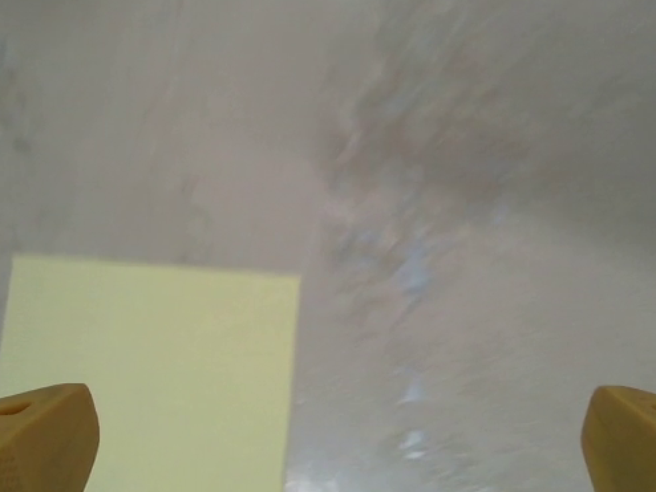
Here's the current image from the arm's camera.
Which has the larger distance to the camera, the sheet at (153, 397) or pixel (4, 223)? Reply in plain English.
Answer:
Given the sheet at (153, 397) and pixel (4, 223), the farther one from the lens is pixel (4, 223).
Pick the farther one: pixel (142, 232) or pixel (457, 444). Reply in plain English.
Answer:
Comparing how far pixel (142, 232) and pixel (457, 444) are from the camera, the farther is pixel (142, 232).
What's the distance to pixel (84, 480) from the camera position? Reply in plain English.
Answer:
Looking through the camera, pixel (84, 480) is about 0.096 m away.
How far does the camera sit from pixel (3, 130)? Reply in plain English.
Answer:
From the viewpoint of this photo, pixel (3, 130) is 0.338 m away.
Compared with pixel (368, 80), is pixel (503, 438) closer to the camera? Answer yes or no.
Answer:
yes
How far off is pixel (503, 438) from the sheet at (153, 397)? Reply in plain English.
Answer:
distance from the sheet at (153, 397) to pixel (503, 438) is roughly 0.167 m
